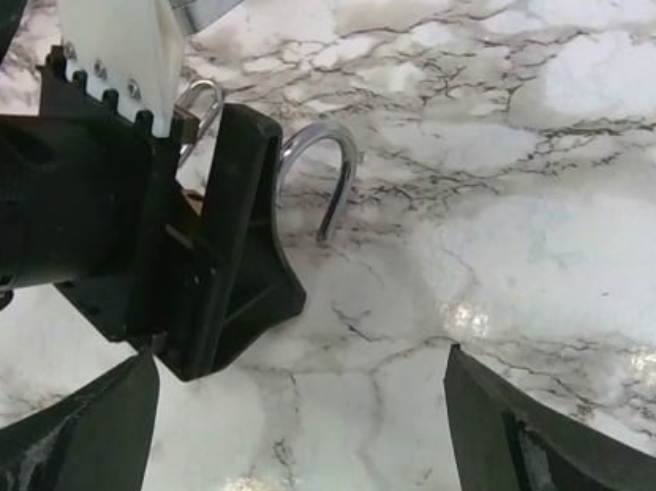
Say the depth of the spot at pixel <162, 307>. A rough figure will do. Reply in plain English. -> Looks like 23 centimetres.
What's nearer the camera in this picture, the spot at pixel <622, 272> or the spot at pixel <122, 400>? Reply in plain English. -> Closer: the spot at pixel <122, 400>
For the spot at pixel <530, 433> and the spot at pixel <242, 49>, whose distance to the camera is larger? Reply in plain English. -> Farther: the spot at pixel <242, 49>
